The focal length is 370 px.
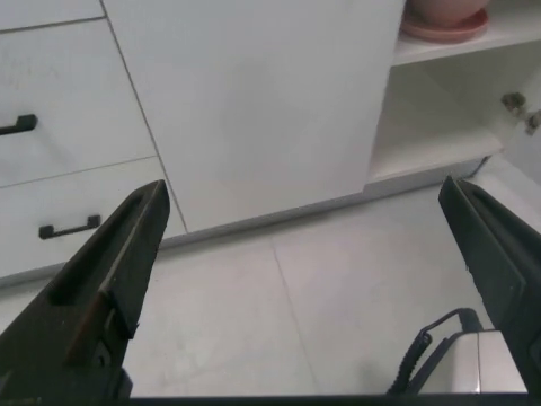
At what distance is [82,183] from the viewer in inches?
23.21

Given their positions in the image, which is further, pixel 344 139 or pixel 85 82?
pixel 344 139

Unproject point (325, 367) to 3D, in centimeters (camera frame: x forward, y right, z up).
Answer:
(68.6, 10.3, -31.0)

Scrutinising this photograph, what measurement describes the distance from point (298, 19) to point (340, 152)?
27.7 cm

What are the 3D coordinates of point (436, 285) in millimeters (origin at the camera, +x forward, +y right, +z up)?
(785, 359, -180)

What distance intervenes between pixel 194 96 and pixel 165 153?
0.367 ft

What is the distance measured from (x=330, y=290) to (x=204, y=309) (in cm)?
26.7

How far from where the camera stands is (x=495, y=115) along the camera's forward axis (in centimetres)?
85.4

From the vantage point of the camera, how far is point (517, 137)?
0.81 meters

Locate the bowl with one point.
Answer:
(444, 11)

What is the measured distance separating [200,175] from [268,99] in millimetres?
179

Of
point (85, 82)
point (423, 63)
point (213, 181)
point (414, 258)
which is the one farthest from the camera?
point (423, 63)

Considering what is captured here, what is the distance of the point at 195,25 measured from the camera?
1.500 ft

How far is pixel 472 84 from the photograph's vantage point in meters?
0.89

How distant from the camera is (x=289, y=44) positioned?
0.51m

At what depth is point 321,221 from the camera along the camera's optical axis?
35.23 inches

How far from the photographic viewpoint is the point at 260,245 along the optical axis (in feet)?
2.81

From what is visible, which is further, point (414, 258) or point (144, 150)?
point (414, 258)
